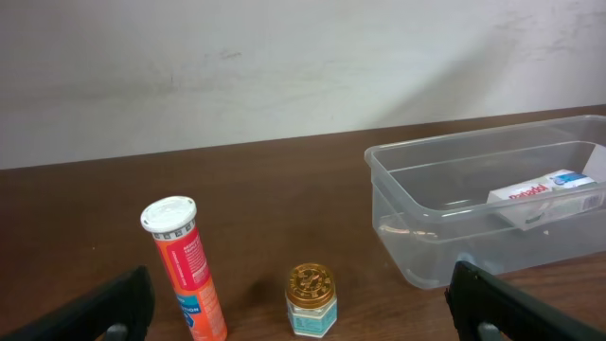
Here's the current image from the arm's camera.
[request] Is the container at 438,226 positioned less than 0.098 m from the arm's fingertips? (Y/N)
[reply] N
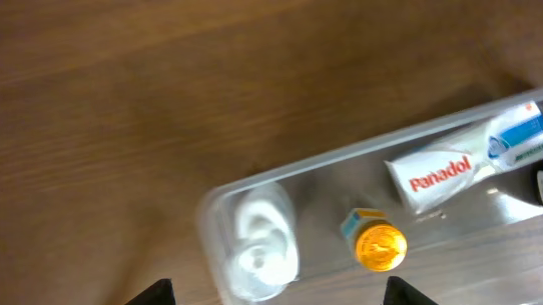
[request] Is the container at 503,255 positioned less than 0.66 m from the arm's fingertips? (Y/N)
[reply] Y
